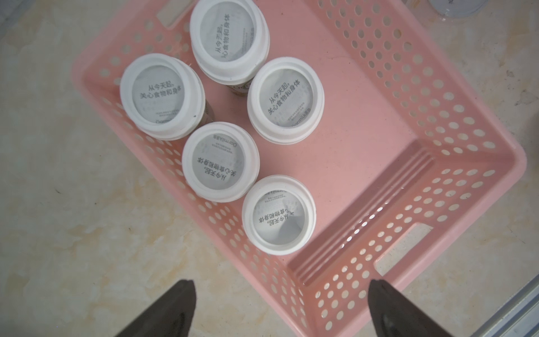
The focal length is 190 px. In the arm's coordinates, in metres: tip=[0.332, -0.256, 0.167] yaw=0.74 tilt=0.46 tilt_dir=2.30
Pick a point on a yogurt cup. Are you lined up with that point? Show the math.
Yogurt cup: pixel (279, 208)
Going straight down, the gripper lands at: (274, 231)
Gap right in the picture ~ 0.005 m
Gap up in the picture ~ 0.020 m
Picture right, in the arm's axes = (cos(yaw), sin(yaw)) = (cos(0.74), sin(0.74)) = (0.738, 0.674)
Picture up, in the arm's axes = (-sin(yaw), cos(yaw)) = (-0.674, 0.738)
Move = gap right * picture right + gap up * picture up = 0.005 * (0.738, 0.674) + 0.020 * (-0.674, 0.738) = (-0.010, 0.018) m
New position = tip + move = (0.332, -0.256) + (-0.010, 0.018) = (0.322, -0.238) m
Distance to move = sqrt((-0.010)**2 + 0.018**2) = 0.021 m
Lined up (within 0.02 m)? 0.021 >= 0.02, so no
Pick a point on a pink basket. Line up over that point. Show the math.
Pink basket: pixel (408, 156)
Going straight down, the gripper lands at: (274, 231)
Gap right in the picture ~ 0.172 m
Gap up in the picture ~ 0.072 m
Picture right, in the arm's axes = (cos(yaw), sin(yaw)) = (cos(0.74), sin(0.74)) = (0.738, 0.674)
Picture up, in the arm's axes = (-sin(yaw), cos(yaw)) = (-0.674, 0.738)
Move = gap right * picture right + gap up * picture up = 0.172 * (0.738, 0.674) + 0.072 * (-0.674, 0.738) = (0.078, 0.169) m
New position = tip + move = (0.332, -0.256) + (0.078, 0.169) = (0.410, -0.087) m
Distance to move = sqrt(0.078**2 + 0.169**2) = 0.186 m
Lined up before the move (within 0.02 m)? 0.186 >= 0.02, so no
